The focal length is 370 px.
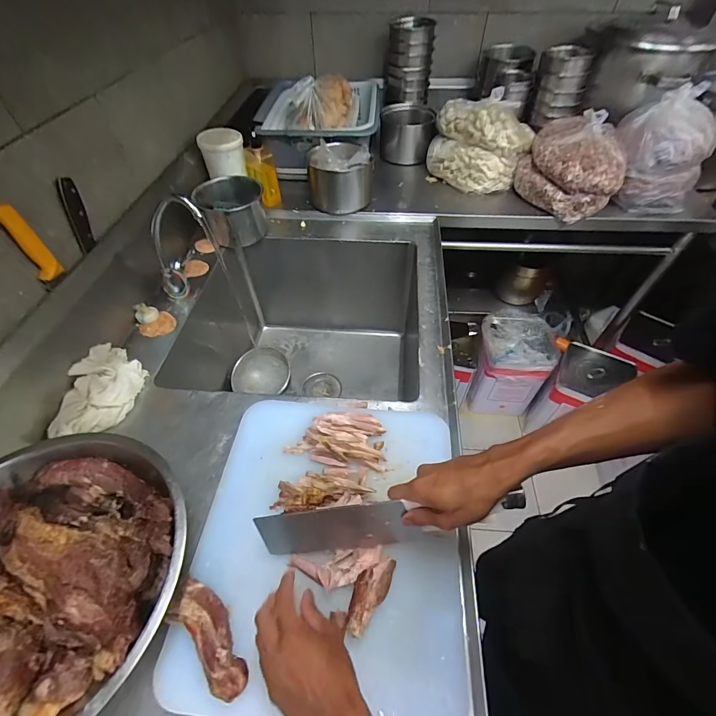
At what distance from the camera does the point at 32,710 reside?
0.370 metres

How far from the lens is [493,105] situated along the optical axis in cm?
105.8

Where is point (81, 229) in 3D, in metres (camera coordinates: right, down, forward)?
(-0.506, -0.236, 0.669)

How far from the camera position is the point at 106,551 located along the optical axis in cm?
41.9

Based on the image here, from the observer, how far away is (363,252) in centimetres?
104.5

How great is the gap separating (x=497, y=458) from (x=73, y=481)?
1.738 ft

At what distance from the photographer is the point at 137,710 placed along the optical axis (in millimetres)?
414

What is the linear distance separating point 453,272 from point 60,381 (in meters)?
1.527

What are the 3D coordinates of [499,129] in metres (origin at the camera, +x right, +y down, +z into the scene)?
(0.403, -0.653, 1.044)

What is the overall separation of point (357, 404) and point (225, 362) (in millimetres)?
571

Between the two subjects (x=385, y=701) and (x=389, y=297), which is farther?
(x=389, y=297)

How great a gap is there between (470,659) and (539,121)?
4.379 ft

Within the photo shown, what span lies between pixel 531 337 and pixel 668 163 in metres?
0.643

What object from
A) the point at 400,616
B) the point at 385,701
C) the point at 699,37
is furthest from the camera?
the point at 699,37

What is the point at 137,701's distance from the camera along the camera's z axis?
421 millimetres

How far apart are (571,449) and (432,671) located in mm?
295

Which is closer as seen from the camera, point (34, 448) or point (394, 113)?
point (34, 448)

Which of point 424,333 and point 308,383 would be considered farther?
point 308,383

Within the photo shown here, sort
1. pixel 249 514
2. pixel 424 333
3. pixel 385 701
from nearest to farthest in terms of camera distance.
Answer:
pixel 385 701
pixel 249 514
pixel 424 333

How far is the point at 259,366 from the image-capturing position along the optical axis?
1.056m

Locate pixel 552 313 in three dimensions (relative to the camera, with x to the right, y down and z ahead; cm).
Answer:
(91.0, -20.7, 171.3)

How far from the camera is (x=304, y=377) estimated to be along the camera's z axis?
1146 millimetres

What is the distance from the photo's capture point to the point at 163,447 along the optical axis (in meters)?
0.616
